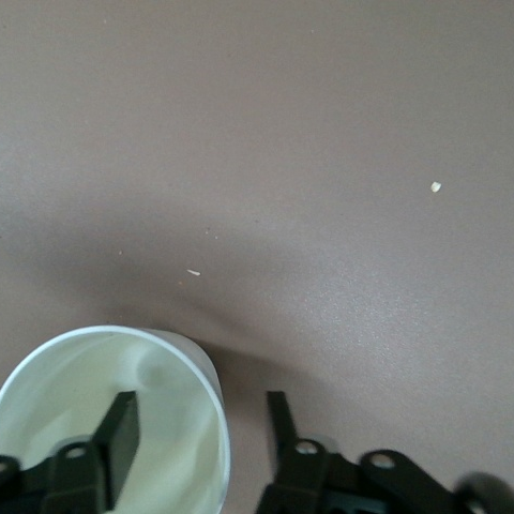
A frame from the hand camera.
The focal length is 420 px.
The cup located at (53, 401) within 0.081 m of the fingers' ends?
Yes.

